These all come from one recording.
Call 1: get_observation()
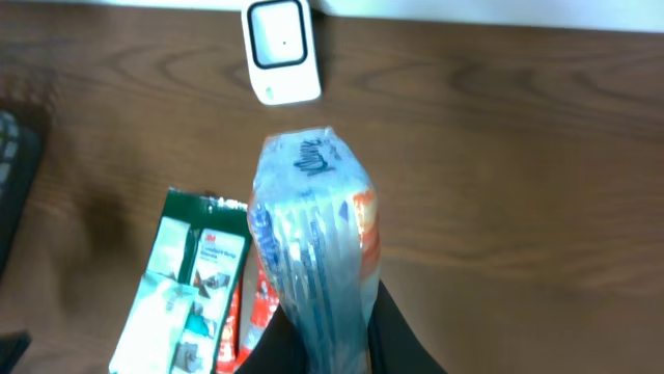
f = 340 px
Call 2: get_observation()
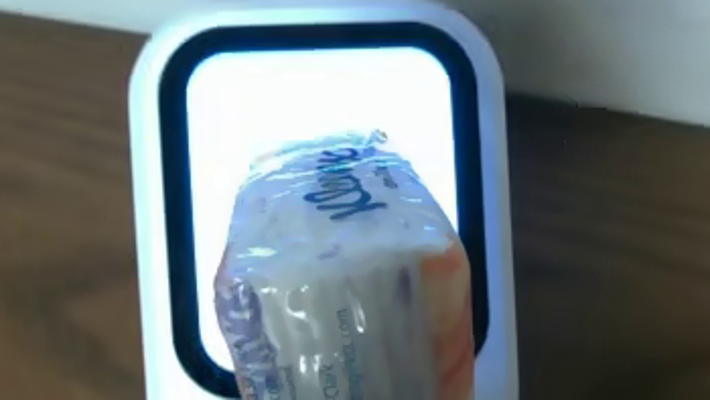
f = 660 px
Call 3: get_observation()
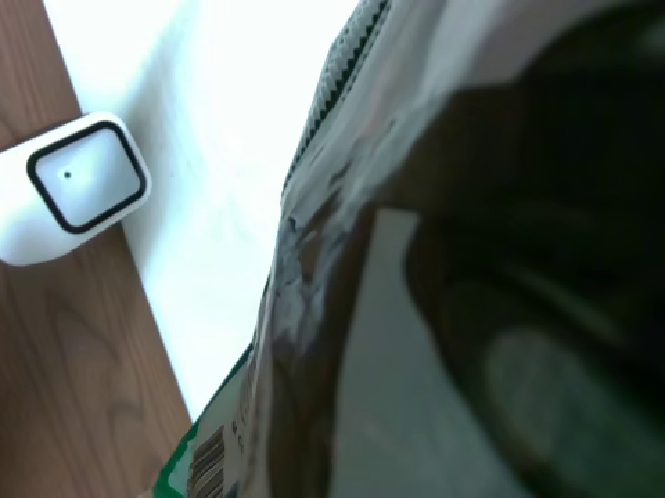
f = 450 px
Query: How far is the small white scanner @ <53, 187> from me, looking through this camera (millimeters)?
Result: 339
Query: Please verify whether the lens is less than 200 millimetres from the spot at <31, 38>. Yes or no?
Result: no
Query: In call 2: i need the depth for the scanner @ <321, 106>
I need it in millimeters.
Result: 151
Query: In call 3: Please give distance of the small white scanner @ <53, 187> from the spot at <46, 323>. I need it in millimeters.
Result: 136
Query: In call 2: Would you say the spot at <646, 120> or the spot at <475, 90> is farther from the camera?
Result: spot at <646, 120>
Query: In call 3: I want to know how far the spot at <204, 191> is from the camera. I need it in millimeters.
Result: 434
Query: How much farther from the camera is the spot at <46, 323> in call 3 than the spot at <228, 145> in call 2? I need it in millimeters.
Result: 248
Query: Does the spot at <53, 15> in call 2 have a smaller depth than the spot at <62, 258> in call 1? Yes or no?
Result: yes
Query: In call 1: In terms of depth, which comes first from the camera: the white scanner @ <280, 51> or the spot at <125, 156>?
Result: white scanner @ <280, 51>
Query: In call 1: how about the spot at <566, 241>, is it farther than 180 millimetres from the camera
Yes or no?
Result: yes
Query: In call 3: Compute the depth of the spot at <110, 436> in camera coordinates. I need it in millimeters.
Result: 457
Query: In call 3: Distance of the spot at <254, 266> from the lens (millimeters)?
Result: 448
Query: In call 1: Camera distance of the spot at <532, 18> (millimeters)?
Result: 453
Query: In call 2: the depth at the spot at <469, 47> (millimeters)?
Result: 157
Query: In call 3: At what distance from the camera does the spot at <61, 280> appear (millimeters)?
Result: 415
